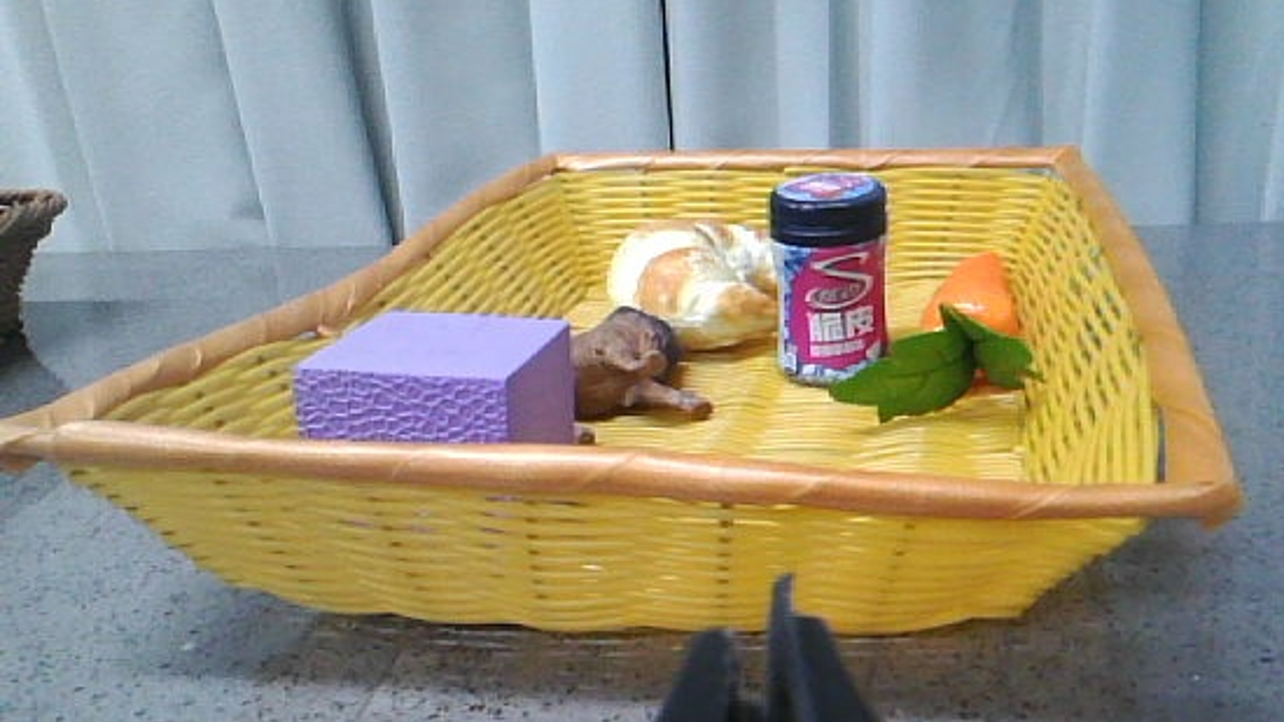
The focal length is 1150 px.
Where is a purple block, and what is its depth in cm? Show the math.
Pixel: (412, 377)
Endpoints: (295, 374), (572, 380)
Size in pixels = √((572 − 295)² + (380 − 374)²) = 277 px
Physical size ≈ 8.0 cm
Depth = focal length × physical size / size in pixels = 1150 × 8.0 / 277 = 33.2 cm
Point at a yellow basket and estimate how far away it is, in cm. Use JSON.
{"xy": [930, 519], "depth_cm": 24.7}
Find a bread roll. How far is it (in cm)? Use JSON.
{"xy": [703, 274], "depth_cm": 49.4}
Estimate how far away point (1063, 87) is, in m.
0.723
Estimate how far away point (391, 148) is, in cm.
78.1
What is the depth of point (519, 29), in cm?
75.1
